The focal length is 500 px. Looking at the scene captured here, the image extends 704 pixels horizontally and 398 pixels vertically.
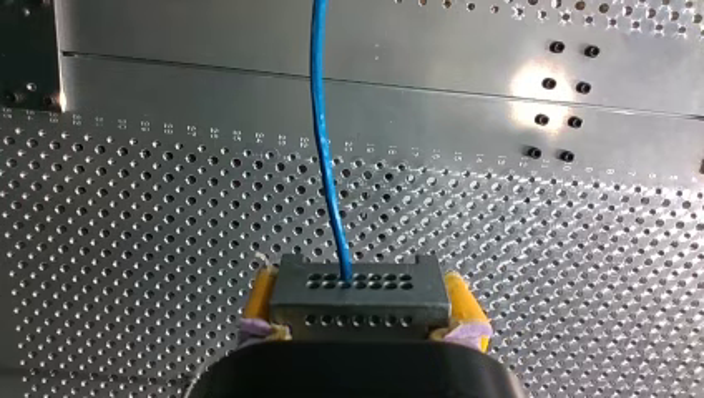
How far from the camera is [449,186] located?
46.1cm

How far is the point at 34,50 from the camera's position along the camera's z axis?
41.7 cm

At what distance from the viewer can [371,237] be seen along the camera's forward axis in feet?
1.56

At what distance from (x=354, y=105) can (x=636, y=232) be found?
0.29 m

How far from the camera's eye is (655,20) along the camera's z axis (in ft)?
1.37

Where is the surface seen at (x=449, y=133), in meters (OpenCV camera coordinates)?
(0.084, -0.071, 0.445)

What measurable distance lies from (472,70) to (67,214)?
1.275ft

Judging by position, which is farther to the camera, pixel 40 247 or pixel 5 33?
pixel 40 247

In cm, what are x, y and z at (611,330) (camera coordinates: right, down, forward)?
(26.1, 12.0, 51.0)

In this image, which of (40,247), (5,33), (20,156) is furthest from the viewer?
(40,247)

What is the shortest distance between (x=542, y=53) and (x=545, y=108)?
46mm

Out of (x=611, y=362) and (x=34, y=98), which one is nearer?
(x=34, y=98)

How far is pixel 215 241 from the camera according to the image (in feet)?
1.57

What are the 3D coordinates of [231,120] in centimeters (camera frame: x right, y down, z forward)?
(-10.8, -8.2, 44.0)

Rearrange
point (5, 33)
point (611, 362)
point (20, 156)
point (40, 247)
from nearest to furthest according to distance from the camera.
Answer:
point (5, 33)
point (20, 156)
point (40, 247)
point (611, 362)

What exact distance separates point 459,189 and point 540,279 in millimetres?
125

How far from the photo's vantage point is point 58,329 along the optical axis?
50.3 cm

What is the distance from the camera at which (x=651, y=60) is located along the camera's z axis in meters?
0.43

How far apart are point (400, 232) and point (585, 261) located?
7.14 inches

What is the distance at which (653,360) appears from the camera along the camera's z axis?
0.52 metres

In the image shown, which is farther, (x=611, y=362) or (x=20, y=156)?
(x=611, y=362)

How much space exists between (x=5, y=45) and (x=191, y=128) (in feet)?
0.53

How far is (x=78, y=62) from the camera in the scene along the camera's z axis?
1.390 ft
